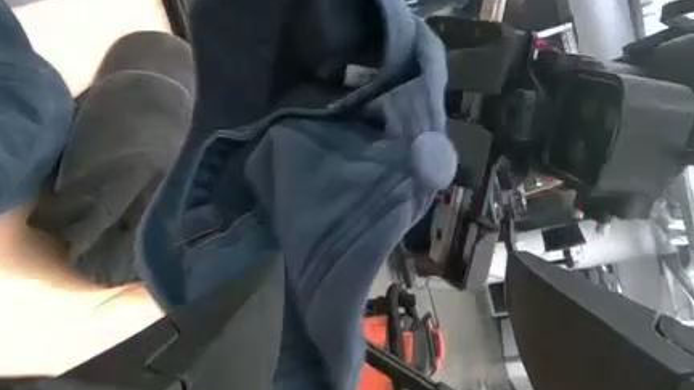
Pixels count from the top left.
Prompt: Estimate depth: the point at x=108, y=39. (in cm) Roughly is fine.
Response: Around 55 cm.

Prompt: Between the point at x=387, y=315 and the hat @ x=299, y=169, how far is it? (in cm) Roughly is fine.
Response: About 249 cm apart.

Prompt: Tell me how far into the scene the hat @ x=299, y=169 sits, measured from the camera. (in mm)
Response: Depth: 173 mm.

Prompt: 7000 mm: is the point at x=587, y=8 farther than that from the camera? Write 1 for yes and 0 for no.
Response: 0

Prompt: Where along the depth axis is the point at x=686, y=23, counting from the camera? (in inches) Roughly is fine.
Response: Approximately 10 in.

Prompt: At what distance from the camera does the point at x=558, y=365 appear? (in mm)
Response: I'd say 85 mm.

